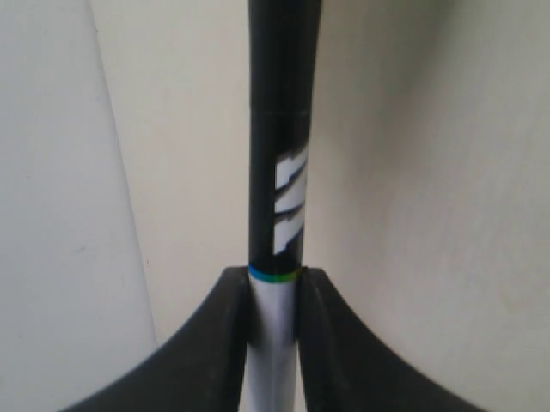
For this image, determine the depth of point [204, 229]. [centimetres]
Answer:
25.0 cm
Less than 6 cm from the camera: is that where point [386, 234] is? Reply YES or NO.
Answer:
NO
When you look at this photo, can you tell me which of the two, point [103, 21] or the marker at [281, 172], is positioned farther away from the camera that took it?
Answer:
point [103, 21]
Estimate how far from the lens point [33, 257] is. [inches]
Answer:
12.1 in
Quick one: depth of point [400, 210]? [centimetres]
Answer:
13.5 cm
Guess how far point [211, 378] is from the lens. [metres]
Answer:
0.067 m
